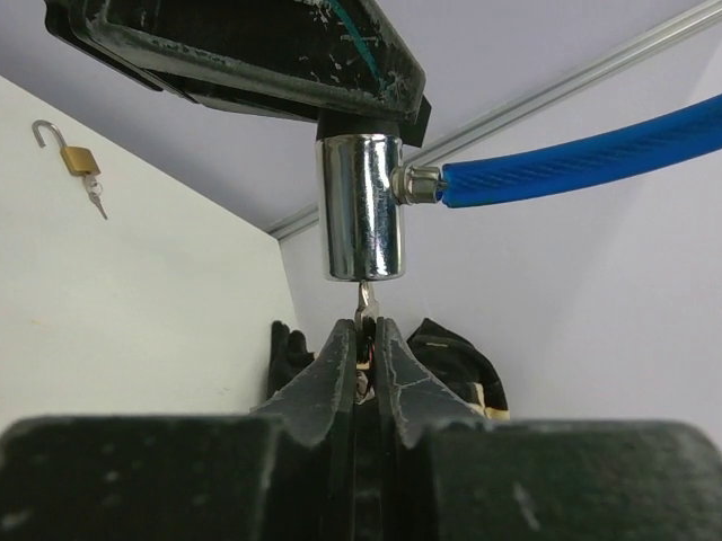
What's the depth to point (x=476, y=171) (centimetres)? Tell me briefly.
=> Around 12.8cm.
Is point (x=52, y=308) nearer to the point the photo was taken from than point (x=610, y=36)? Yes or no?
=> yes
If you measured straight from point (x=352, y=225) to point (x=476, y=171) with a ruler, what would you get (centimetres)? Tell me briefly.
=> Straight line: 3.6cm.
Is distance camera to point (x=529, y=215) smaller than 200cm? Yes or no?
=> yes
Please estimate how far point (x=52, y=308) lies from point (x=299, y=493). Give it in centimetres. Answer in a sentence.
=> It's about 50.6cm.
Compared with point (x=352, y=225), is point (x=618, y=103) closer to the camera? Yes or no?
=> no
